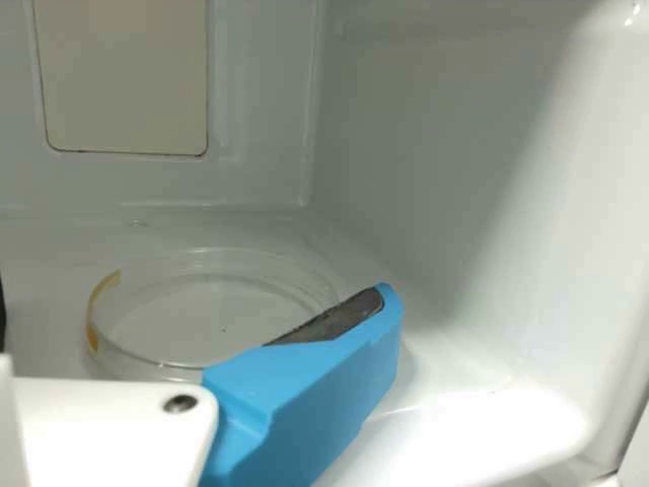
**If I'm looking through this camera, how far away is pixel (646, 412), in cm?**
13.6

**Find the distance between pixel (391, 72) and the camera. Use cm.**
23.6

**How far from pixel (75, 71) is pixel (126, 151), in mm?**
54

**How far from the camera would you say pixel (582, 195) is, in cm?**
13.7

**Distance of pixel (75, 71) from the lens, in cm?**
27.6

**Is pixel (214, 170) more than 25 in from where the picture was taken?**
no

